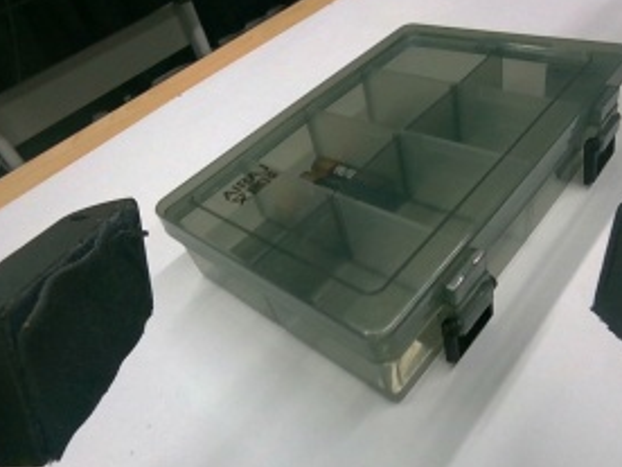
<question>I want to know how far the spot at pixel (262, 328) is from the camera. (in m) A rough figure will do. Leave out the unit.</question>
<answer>0.22</answer>
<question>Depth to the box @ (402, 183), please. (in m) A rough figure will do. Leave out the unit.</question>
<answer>0.24</answer>
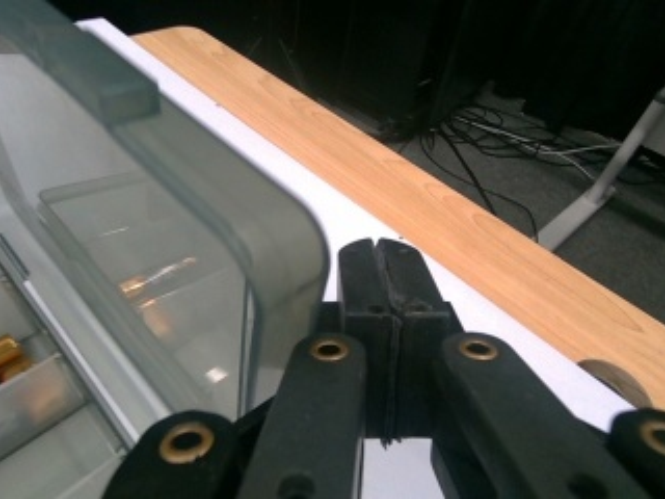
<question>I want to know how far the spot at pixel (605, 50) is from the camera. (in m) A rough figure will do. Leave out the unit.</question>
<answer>1.60</answer>
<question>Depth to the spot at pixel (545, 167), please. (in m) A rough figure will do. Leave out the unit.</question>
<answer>1.63</answer>
